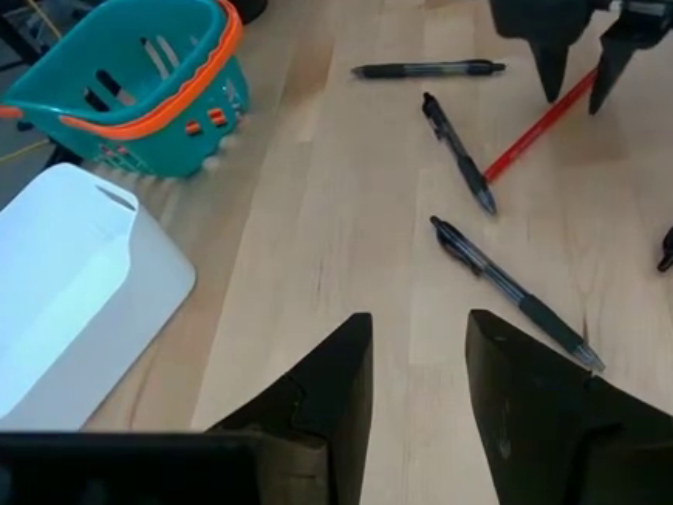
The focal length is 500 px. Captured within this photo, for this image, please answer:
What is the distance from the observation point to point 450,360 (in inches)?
11.09

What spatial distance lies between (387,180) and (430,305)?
11.5cm

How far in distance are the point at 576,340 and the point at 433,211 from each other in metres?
0.13

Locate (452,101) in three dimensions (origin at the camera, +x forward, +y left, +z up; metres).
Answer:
(0.402, -0.095, 0.122)

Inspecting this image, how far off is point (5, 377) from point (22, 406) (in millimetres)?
117

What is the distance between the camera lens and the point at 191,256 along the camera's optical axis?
0.41 metres

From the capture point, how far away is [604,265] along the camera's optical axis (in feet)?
0.91

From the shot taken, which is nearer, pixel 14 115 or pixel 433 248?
pixel 433 248

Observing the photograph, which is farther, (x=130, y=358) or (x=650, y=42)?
(x=130, y=358)

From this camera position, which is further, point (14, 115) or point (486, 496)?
point (14, 115)

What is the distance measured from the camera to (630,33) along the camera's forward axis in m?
0.27

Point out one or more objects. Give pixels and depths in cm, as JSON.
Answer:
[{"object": "teal basket", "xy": [129, 84], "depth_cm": 58.8}]

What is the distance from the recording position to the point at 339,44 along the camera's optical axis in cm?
51.1

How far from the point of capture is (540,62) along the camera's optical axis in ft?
1.09

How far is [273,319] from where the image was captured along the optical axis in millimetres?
345

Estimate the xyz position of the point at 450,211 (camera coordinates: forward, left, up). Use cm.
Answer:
(34.1, -7.9, 2.8)

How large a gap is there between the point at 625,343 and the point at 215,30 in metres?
0.38

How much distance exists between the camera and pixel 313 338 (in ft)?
1.06
